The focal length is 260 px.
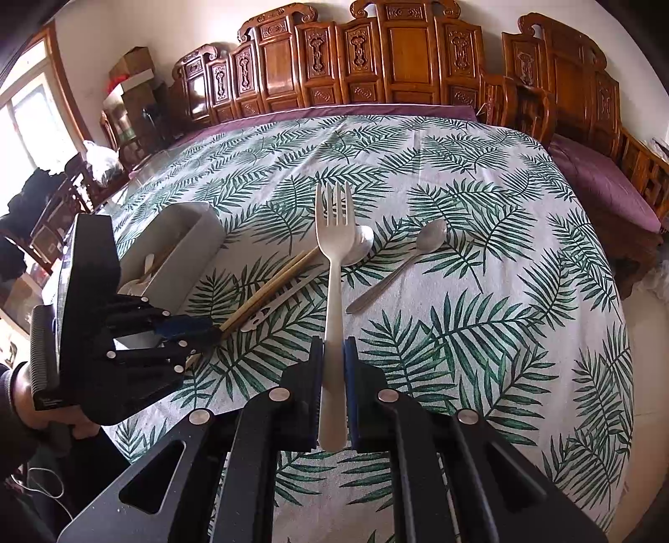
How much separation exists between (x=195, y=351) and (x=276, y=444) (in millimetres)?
164

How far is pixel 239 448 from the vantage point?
5.5 cm

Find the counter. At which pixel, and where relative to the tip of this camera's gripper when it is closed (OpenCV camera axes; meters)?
[481,334], offset (0.127, 0.009, 0.064)

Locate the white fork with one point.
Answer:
(333, 267)

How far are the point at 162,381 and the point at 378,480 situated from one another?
0.165m

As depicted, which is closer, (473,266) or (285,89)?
(473,266)

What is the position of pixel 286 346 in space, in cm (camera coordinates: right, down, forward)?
(-4.1, 5.7, 22.0)

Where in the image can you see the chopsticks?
(272, 288)

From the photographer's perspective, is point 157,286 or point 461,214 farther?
point 461,214

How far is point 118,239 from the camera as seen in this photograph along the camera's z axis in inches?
16.78

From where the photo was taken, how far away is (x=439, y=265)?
245 mm

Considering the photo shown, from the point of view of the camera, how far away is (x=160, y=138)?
134.1 centimetres

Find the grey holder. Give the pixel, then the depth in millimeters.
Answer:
(180, 255), 259 millimeters

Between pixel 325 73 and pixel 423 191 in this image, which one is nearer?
pixel 423 191

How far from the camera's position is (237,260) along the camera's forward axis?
11.81 inches

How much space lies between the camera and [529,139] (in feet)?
1.352

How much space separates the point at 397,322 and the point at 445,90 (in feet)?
3.987

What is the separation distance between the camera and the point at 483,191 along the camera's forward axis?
30.9 cm

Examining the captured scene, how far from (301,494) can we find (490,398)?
0.526 ft

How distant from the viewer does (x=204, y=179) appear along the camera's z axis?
1.608 feet

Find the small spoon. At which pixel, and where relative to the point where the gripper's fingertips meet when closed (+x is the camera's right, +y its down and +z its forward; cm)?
(430,237), offset (10.2, -8.3, 12.7)

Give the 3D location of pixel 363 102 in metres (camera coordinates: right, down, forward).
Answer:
(0.153, -0.901, 1.057)
